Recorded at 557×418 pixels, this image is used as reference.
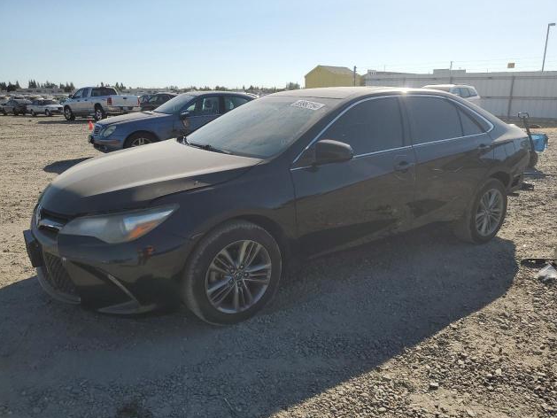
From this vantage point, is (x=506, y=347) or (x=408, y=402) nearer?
(x=408, y=402)

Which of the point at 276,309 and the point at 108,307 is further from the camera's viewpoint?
the point at 276,309

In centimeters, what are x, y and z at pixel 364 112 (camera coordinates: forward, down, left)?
(393, -84, -75)

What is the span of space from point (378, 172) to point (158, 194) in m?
1.88

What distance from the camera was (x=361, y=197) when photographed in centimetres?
373

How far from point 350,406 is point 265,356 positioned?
2.19 ft

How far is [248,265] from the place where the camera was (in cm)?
324

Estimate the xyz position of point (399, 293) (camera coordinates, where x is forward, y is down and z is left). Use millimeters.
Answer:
(3792, 714, -1025)

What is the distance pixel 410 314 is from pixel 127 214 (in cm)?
221

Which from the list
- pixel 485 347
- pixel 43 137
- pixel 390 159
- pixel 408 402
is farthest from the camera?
pixel 43 137

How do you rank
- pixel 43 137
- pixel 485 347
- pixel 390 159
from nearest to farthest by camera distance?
pixel 485 347 → pixel 390 159 → pixel 43 137

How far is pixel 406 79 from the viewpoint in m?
31.8

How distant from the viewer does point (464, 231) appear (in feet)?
15.6

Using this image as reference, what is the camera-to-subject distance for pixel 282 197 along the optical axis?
329cm

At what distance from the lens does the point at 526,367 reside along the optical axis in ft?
9.29

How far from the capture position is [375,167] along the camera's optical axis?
12.5 ft

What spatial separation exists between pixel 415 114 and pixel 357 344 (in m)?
2.32

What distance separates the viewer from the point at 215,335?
3137 millimetres

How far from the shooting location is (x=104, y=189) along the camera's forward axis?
3023mm

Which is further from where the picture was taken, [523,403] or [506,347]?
[506,347]

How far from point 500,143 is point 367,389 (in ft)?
11.1

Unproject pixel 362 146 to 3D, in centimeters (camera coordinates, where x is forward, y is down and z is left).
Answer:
(383, -53, -72)

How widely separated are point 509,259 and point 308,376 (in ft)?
9.33
